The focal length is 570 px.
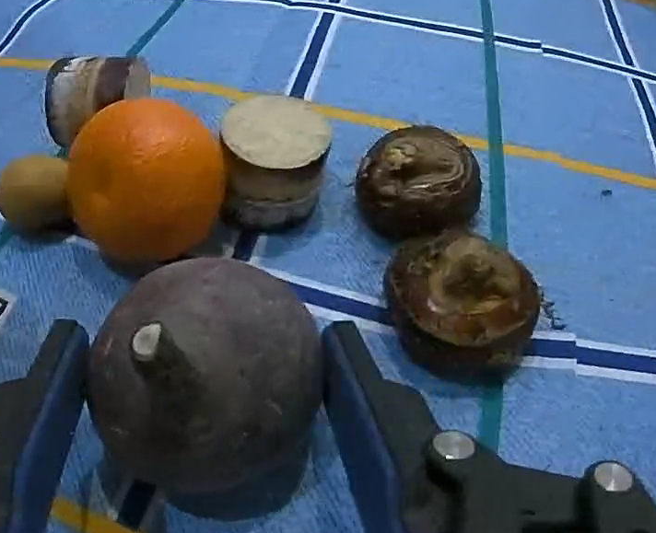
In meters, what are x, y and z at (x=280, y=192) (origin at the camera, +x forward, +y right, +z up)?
(0.157, -0.013, 0.021)

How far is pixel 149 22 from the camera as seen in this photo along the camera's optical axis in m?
0.242

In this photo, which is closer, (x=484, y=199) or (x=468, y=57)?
(x=484, y=199)

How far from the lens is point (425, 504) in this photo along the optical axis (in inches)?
3.00

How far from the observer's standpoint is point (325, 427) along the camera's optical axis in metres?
0.134

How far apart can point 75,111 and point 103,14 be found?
11.5cm

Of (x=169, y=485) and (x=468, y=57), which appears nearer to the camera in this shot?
(x=169, y=485)

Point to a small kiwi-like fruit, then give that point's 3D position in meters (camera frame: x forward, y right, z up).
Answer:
(33, 191), at (0.153, -0.088, 0.022)

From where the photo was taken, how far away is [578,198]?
183 millimetres

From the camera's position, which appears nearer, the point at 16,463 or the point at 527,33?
the point at 16,463

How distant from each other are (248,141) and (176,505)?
0.097 metres

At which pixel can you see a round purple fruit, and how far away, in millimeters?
(205, 388), 94 millimeters

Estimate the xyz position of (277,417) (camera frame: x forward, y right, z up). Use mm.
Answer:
(101, -8, -28)

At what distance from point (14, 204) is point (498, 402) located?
0.151 m

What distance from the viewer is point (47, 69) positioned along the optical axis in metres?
0.218

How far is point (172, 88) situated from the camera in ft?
0.686

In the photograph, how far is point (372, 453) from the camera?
0.282 ft

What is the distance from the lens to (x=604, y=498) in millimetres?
73

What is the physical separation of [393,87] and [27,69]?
6.40 inches
